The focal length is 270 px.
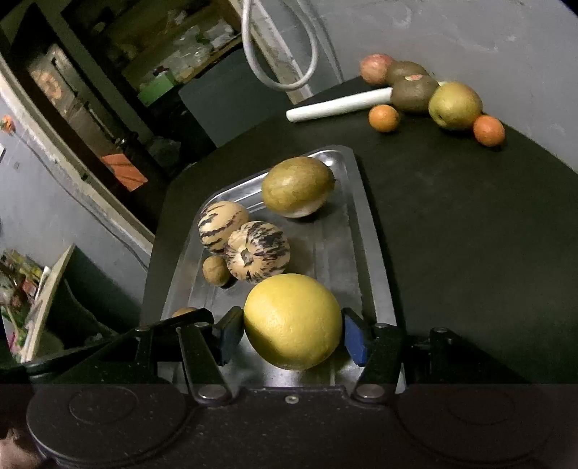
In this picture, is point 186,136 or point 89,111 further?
point 186,136

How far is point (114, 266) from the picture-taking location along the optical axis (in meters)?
0.910

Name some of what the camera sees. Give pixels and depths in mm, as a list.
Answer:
- large yellow citrus (293, 321): 120 mm

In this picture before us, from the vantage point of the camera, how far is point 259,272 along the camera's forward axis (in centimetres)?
19.1

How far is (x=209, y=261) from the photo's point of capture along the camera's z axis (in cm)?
23.7

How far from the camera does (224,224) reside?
235mm

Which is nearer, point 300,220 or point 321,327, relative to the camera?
point 321,327

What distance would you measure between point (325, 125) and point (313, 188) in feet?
0.629

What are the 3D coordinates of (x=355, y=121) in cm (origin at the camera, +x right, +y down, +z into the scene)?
(8.4, -16.9, 32.4)

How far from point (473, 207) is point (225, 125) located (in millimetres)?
1080

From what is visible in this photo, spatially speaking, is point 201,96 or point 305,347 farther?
point 201,96

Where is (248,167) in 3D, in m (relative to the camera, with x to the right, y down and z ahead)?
(-0.062, -0.116, 0.374)

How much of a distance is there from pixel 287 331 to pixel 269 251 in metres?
0.080

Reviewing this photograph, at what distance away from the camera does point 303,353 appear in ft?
0.393

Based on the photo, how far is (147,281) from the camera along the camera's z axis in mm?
327

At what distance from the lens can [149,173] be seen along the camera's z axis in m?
1.360

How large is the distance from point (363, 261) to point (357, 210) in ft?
0.140

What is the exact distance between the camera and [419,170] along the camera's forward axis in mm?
222
